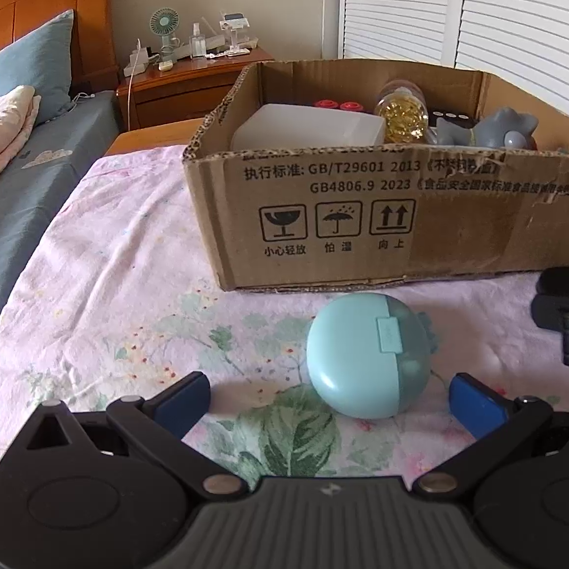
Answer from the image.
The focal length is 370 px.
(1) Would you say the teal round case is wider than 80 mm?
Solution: no
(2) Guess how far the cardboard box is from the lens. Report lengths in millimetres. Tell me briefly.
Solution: Approximately 162 mm.
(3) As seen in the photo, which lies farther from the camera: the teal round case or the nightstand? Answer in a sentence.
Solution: The nightstand is deeper.
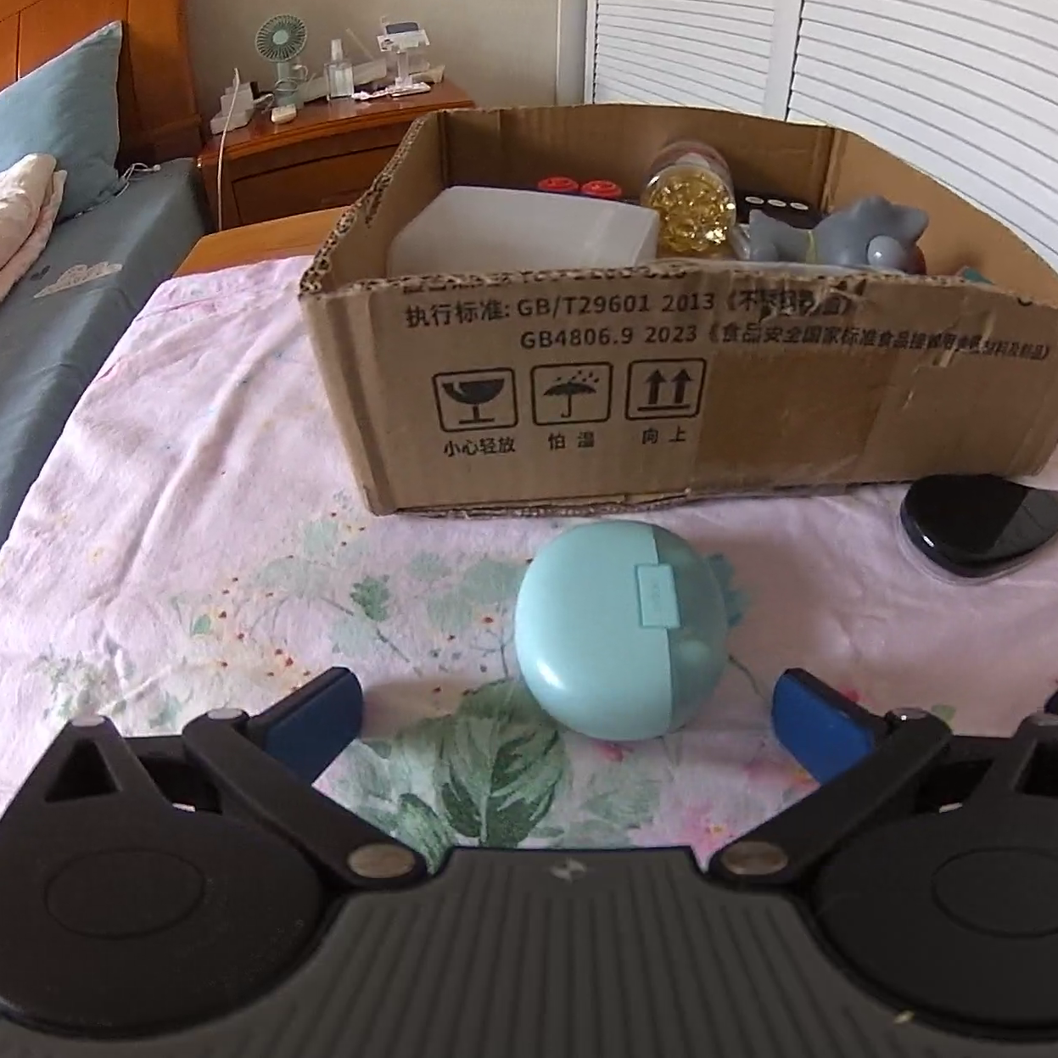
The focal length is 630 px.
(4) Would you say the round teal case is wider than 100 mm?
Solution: no
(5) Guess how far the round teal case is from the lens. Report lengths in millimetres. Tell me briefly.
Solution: Approximately 139 mm.
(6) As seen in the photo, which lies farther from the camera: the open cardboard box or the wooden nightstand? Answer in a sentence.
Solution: The wooden nightstand is deeper.
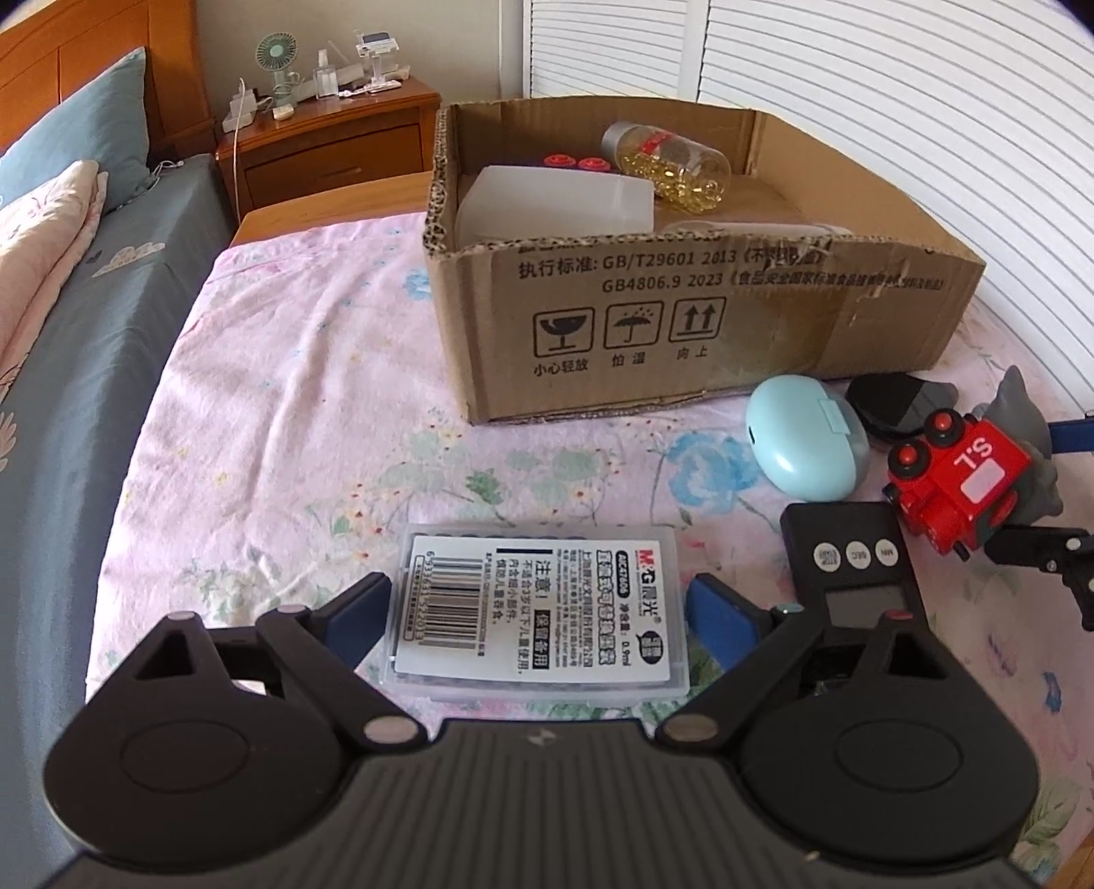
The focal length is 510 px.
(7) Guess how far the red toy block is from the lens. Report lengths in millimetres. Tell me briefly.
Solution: Approximately 136 mm.
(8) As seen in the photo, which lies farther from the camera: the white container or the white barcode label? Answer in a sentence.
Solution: The white container is deeper.
